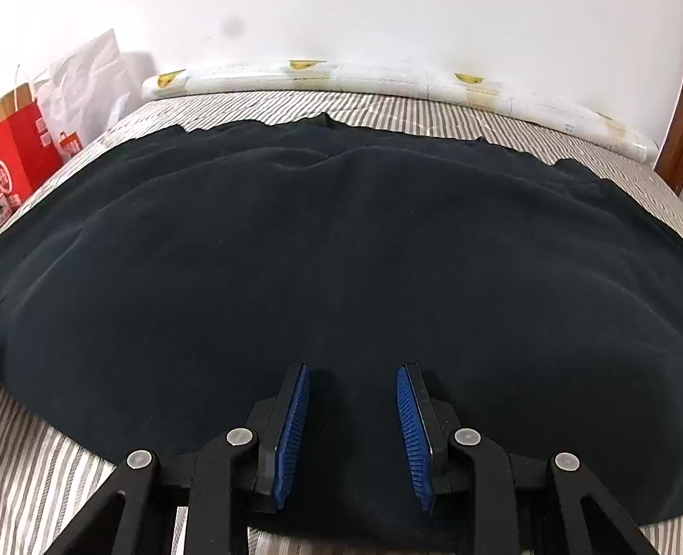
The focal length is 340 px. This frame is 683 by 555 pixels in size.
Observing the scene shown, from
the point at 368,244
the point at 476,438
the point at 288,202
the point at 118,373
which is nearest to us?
the point at 476,438

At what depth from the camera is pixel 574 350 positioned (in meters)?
0.123

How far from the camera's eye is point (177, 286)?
0.506 feet

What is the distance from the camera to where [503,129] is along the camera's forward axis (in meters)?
0.380

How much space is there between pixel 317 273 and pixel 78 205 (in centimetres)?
22.5

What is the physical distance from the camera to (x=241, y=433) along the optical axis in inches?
3.07

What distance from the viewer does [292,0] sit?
392mm

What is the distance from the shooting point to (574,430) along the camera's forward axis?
101 millimetres

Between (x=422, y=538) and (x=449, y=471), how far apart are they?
46mm

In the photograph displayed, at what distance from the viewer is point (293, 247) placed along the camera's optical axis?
170 mm

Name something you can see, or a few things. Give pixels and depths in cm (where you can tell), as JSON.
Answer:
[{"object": "striped bed", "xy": [45, 463]}, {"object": "dark navy garment", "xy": [346, 255], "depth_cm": 16.5}, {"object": "printed white bolster", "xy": [401, 79], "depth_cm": 42.9}]

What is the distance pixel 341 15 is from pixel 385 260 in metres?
0.463

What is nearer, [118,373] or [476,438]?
[476,438]

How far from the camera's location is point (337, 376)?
0.125 metres

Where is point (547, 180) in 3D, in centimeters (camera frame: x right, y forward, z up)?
(17.2, 24.0, 8.3)

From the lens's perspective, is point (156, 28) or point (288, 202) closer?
point (288, 202)

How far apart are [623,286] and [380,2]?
0.492 meters

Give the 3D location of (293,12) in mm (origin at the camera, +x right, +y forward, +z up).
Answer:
(-78, 408, 414)
